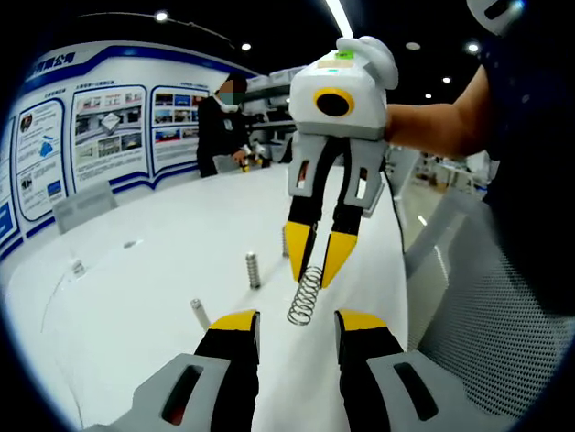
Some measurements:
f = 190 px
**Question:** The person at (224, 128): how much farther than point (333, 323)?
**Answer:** Around 113.1cm, I think.

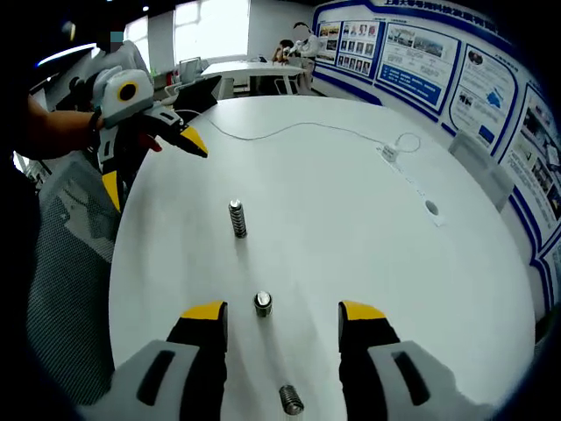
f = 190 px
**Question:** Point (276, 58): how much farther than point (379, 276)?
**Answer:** Around 209.4cm, I think.

